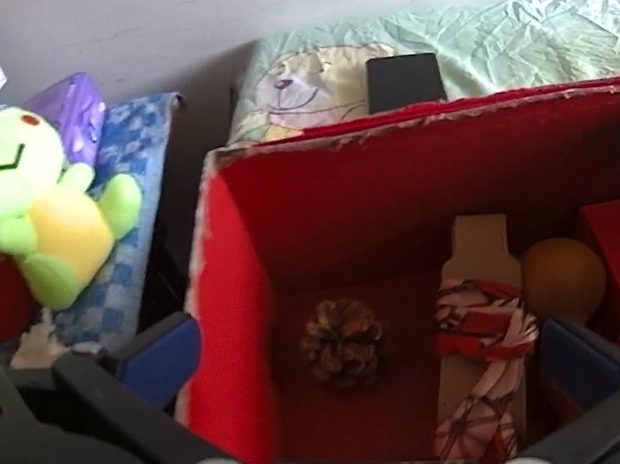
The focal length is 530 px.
(1) the brown pine cone, width
Measure in cm. Format: JSON
Solution: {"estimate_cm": 4.6}
(2) Estimate depth: the brown pine cone. Measure in cm. Format: JSON
Solution: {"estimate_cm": 28.3}
(3) hey which is further back, the black phone seen at [405, 80] or the red cardboard box seen at [346, 210]
Format: JSON
Solution: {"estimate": "black phone"}
